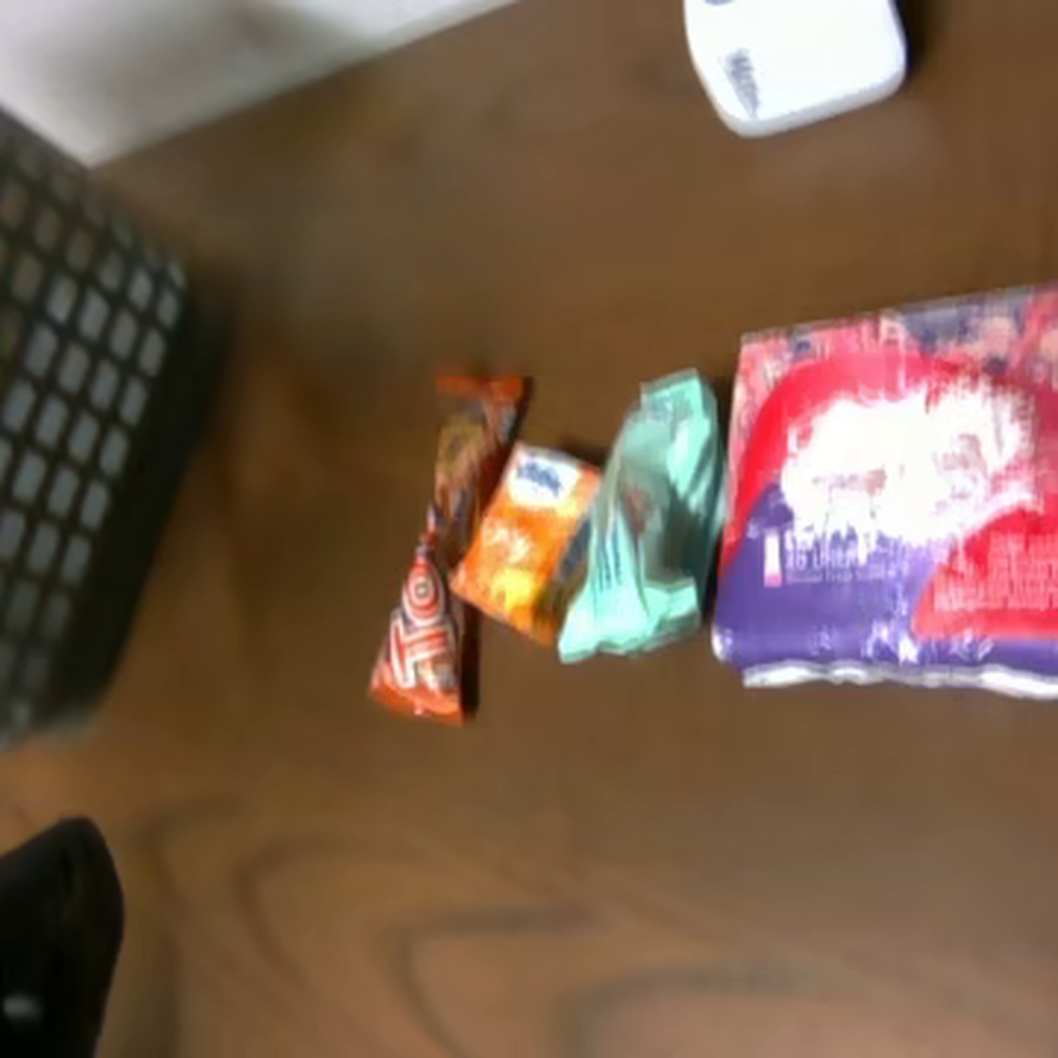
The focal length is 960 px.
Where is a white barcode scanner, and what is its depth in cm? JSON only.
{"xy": [800, 60], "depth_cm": 41.3}
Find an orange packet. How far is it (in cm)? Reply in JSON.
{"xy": [527, 562], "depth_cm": 40.4}
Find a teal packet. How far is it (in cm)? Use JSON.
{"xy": [639, 603], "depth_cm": 34.8}
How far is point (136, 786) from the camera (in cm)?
55.3
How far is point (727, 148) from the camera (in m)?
0.468
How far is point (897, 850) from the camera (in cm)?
31.4
